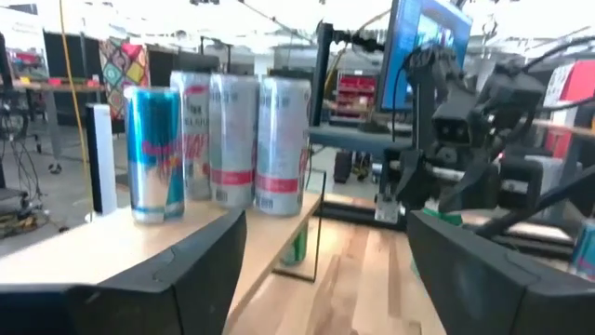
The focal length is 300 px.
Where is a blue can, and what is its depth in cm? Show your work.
Pixel: (153, 113)
Endpoints: (151, 88), (158, 222)
Span in pixels = √((158 - 151)² + (222 - 88)²) = 134 px
Physical span ≈ 13.6 cm
Distance from the camera = focal length × physical span / span in pixels = 300 × 13.6 / 134 = 30.4 cm
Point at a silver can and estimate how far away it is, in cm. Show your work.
Pixel: (191, 83)
Endpoints: (190, 73), (190, 198)
Span in pixels = 198 - 73 = 125 px
Physical span ≈ 15.0 cm
Distance from the camera = focal length × physical span / span in pixels = 300 × 15.0 / 125 = 36.0 cm
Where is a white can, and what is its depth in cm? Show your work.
Pixel: (282, 159)
Endpoints: (278, 214), (286, 79)
Span in pixels = √((286 - 278)² + (214 - 79)²) = 135 px
Physical span ≈ 14.7 cm
Distance from the camera = focal length × physical span / span in pixels = 300 × 14.7 / 135 = 32.7 cm
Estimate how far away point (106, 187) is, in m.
2.370
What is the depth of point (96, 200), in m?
2.396
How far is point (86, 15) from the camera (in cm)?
460.3
